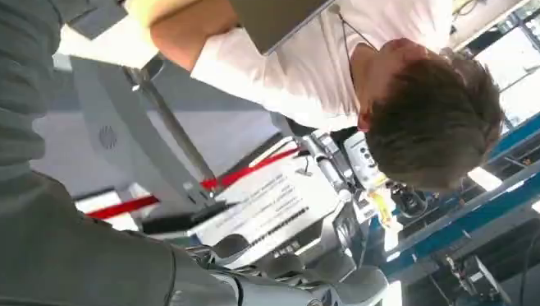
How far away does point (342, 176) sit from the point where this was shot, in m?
Its depth is about 2.243 m.

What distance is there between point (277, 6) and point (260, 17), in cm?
~1.9 cm

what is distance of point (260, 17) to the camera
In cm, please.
Roughly 32.1 cm from the viewpoint.

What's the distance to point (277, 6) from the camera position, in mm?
Roughly 313 mm from the viewpoint.

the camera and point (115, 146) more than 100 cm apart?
Yes.

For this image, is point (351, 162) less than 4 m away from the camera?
Yes.

